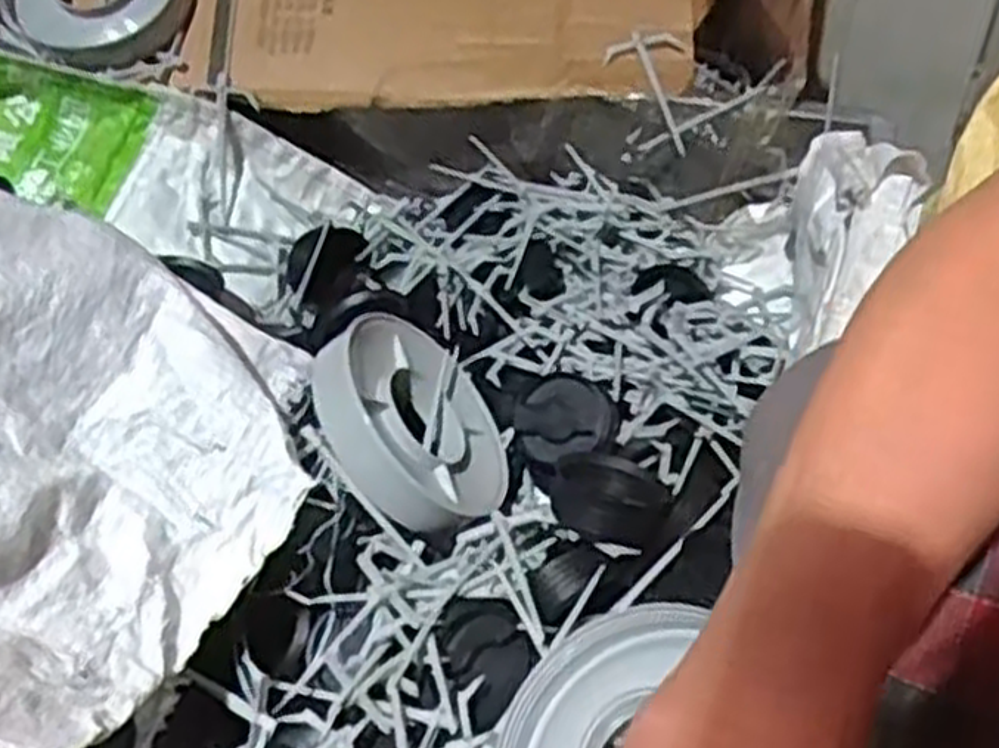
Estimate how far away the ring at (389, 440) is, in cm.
74.1
